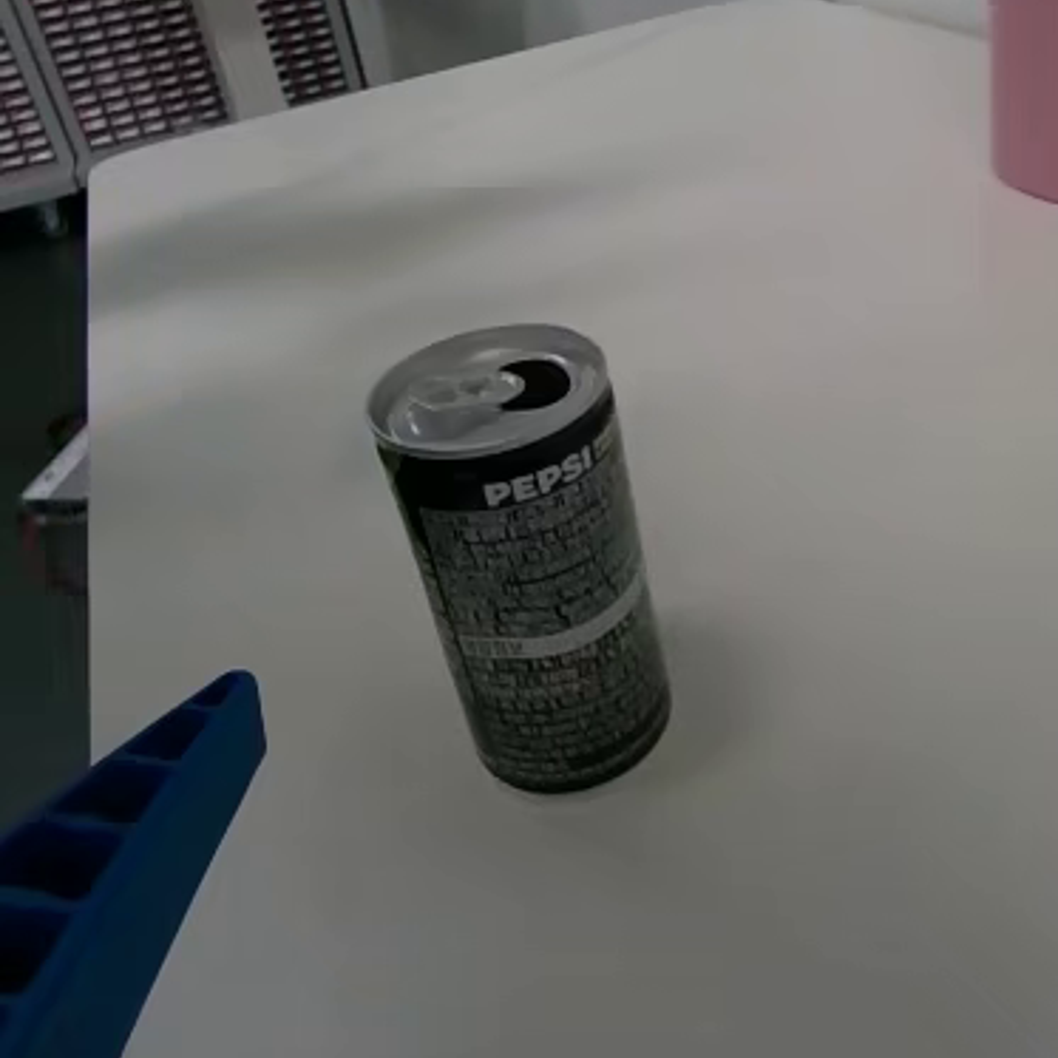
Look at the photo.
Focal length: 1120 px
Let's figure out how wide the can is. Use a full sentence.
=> The estimated width of the can is 4.7 centimeters.
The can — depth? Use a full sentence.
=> Measured from the camera, the can is 22.9 centimeters away.
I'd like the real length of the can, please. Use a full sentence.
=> The longest measurement of the can is around 11.2 centimeters.
